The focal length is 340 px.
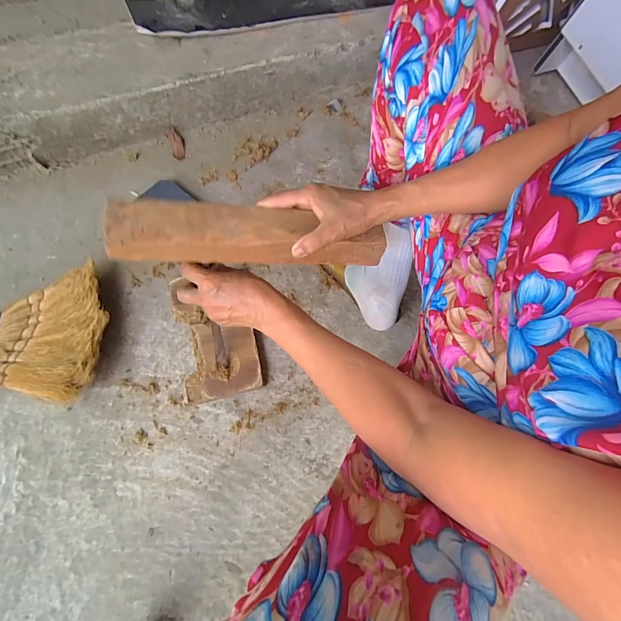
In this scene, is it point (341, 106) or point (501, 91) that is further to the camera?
point (341, 106)

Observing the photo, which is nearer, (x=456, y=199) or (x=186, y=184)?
(x=456, y=199)

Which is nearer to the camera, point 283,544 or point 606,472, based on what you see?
point 606,472

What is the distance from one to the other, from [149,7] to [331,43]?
32.3cm

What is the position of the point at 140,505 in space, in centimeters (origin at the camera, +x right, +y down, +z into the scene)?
(-24.5, 28.1, 50.0)

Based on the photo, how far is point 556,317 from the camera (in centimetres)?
21.0

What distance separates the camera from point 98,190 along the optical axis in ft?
2.062

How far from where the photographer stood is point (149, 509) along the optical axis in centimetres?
50.0

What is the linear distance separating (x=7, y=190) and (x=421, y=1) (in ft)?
2.282

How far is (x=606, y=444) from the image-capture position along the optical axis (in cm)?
15.6

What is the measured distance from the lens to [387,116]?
418mm

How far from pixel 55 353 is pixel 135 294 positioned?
142mm

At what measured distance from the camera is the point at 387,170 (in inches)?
17.65

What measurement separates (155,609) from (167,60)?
33.14 inches

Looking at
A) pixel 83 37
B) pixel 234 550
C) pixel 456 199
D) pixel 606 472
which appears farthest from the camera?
pixel 83 37

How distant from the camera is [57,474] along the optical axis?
49.6 cm

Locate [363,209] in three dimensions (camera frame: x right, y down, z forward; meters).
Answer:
(0.059, -0.111, 0.374)

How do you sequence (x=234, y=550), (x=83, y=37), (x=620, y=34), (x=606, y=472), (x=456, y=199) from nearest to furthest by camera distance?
(x=606, y=472), (x=456, y=199), (x=234, y=550), (x=83, y=37), (x=620, y=34)

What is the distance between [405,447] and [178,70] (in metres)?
0.683

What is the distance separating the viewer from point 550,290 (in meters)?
0.221

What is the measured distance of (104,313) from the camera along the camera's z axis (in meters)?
0.527

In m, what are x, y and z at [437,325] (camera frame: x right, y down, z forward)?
(0.127, 0.015, 0.339)

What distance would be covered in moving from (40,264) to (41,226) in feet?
0.237
